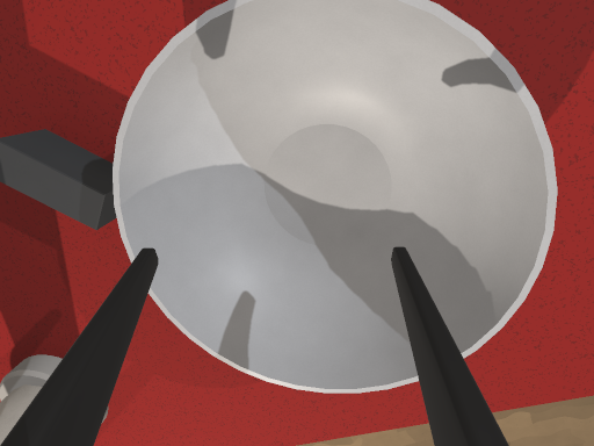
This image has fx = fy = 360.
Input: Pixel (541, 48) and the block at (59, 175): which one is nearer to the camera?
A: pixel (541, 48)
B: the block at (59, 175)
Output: A
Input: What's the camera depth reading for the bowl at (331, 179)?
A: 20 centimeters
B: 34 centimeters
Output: A
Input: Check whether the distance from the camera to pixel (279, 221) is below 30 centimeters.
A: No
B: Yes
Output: B
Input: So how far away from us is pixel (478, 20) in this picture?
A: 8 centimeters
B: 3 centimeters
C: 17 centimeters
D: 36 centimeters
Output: C
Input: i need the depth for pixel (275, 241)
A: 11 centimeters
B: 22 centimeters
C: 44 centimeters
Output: B
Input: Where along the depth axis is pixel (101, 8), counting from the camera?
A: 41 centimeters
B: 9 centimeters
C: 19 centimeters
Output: C
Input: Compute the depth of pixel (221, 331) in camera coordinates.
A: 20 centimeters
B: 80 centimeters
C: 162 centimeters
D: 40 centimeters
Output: A
